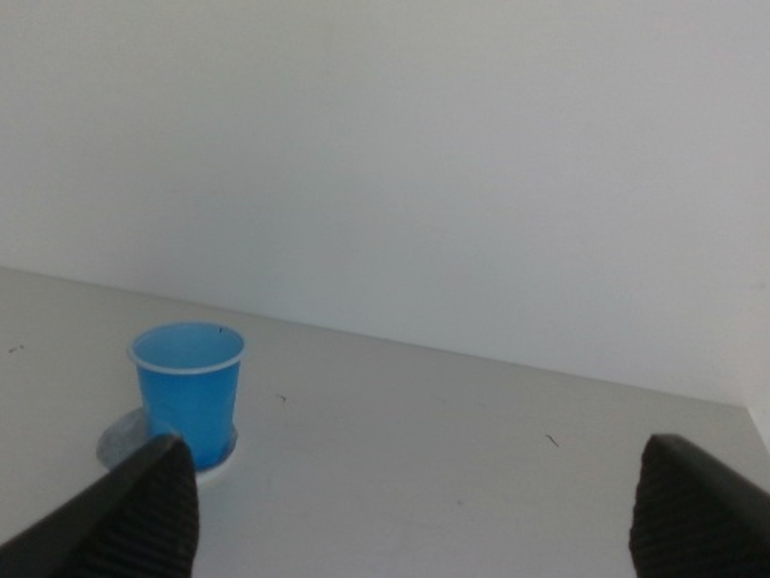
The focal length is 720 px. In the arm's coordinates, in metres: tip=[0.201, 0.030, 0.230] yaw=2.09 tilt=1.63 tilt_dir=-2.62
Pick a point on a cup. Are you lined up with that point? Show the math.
Cup: pixel (185, 354)
Spot straight below the gripper: below the picture
Error right in the picture ~ -0.124 m
Error up in the picture ~ 0.324 m
Picture right, in the arm's axes = (cos(yaw), sin(yaw)) = (cos(2.09), sin(2.09)) = (-0.496, 0.868)
Picture up, in the arm's axes = (-sin(yaw), cos(yaw)) = (-0.868, -0.496)
Move = error right * picture right + error up * picture up = -0.124 * (-0.496, 0.868) + 0.324 * (-0.868, -0.496) = (-0.220, -0.268) m
New position = tip + move = (0.201, 0.030) + (-0.220, -0.268) = (-0.019, -0.238) m
Distance to move = sqrt((-0.220)**2 + (-0.268)**2) = 0.347 m
Lined up (within 0.02 m)? 0.347 >= 0.02, so no
